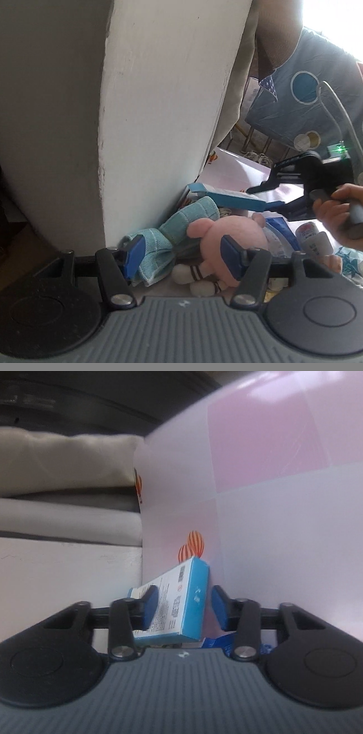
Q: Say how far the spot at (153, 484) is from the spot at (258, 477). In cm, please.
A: Approx. 14.0 cm
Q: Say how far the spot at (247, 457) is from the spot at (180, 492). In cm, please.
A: Approx. 8.4 cm
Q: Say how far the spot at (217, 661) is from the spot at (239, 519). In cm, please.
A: Approx. 13.2 cm
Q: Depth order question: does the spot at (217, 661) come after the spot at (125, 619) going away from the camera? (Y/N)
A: N
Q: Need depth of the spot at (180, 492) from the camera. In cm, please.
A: Approx. 21.8 cm
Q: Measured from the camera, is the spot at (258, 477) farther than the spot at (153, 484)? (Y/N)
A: N
